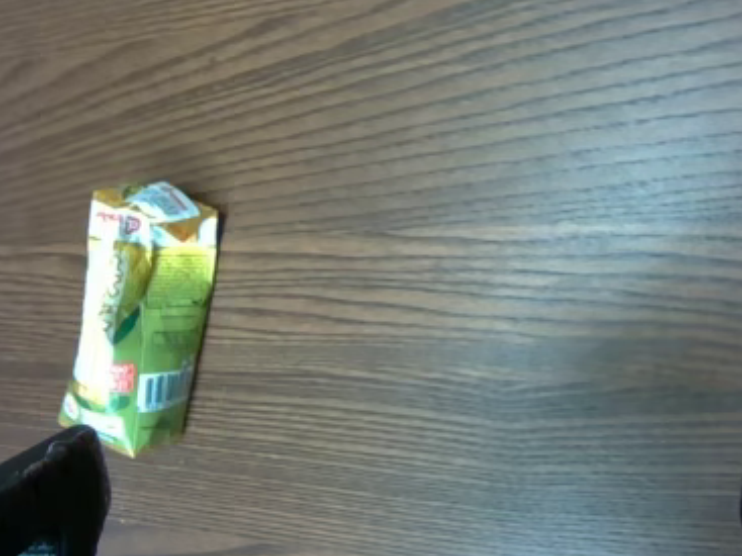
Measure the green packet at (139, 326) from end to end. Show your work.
True size ≈ 13.9 cm
Edge pixels: (120, 452), (161, 182)
Apparent size = sqrt((161 - 120)^2 + (452 - 182)^2) = 273 px
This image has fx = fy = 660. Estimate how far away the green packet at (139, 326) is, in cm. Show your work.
Distance = focal length * true size / apparent size = 660 * 13.9 / 273 = 33.6 cm
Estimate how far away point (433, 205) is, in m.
0.32
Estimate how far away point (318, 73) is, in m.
0.35
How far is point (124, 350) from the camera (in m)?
0.33
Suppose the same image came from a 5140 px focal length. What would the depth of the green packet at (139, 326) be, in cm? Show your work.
Distance = focal length * true size / apparent size = 5140 * 13.9 / 273 = 261.7 cm
